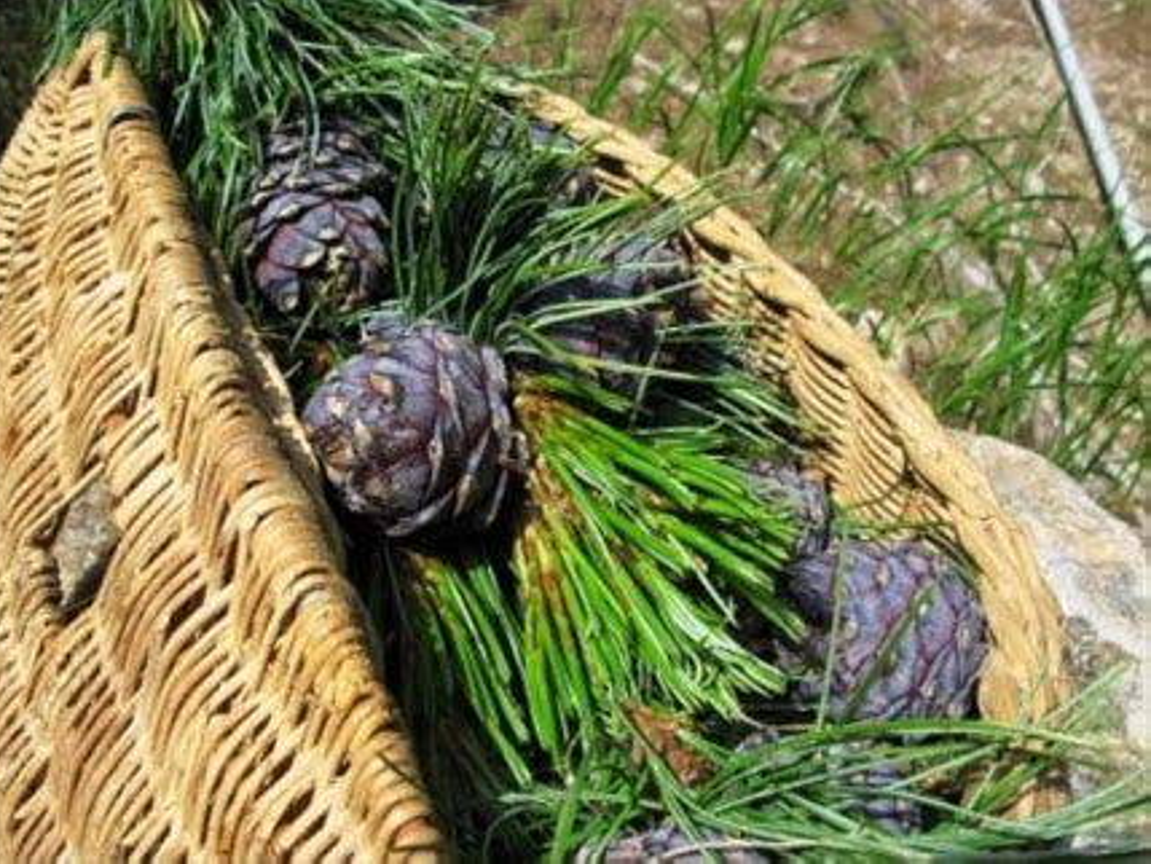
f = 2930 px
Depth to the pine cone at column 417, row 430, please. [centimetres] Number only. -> 85.7
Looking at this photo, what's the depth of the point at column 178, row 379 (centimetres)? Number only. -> 80.8
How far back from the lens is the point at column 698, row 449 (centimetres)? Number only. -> 94.1
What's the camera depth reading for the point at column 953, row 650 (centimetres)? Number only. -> 89.5
